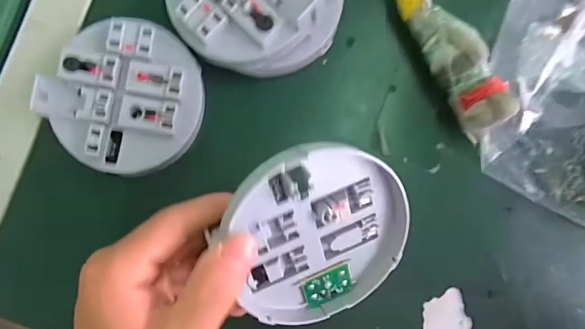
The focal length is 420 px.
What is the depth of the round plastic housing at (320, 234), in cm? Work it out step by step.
Edges: (207, 236), (407, 236)
Actual size ≈ 10.9 cm
Apparent size = 407 - 207 = 200 px
Depth = focal length · actual size / apparent size = 420 · 10.9 / 200 = 22.9 cm
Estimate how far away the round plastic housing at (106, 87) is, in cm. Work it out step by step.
Edges: (68, 41), (182, 155)
Actual size ≈ 11.0 cm
Apparent size = √((182 - 68)² + (155 - 41)²) = 161 px
Depth = focal length · actual size / apparent size = 420 · 11.0 / 161 = 28.7 cm
